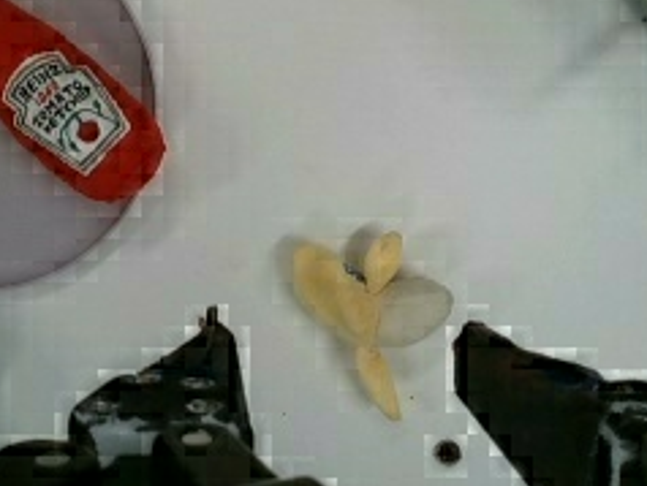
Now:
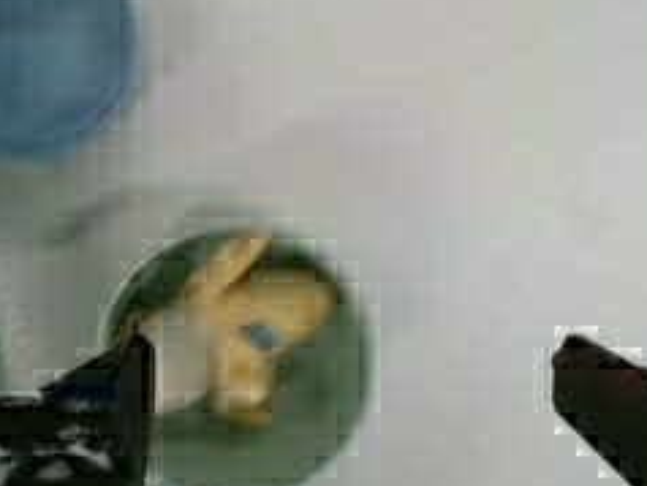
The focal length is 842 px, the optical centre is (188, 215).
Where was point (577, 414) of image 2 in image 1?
on the gripper
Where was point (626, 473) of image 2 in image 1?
on the gripper
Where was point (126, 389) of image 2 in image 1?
on the gripper
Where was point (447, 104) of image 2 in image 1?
out of view
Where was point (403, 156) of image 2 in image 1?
out of view
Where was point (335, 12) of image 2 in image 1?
out of view
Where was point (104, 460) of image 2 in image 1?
on the gripper
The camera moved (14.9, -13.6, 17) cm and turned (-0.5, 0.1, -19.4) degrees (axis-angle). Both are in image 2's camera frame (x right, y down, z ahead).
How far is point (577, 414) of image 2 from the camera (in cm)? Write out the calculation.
Match in image 1: it moves with the camera, so can't triangulate
Estimated depth ~ 15.8 cm
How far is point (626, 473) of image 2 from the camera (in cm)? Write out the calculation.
Match in image 1: it moves with the camera, so can't triangulate
Estimated depth ~ 14.9 cm
